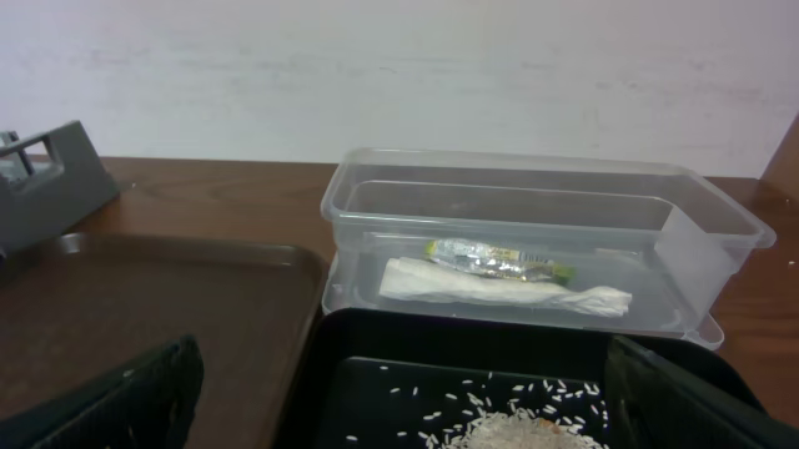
lateral/vertical alignment correction for the black tray seen at x=373, y=373 Left 1.7 cm / down 14.8 cm
gripper to the tub seen at x=524, y=205: go left or go right? Right
From where this photo was taken, how far away is the tub seen at x=524, y=205? 40.3 cm
Distance the end effector must still advance to come level with the black tray seen at x=373, y=373? 14.7 cm
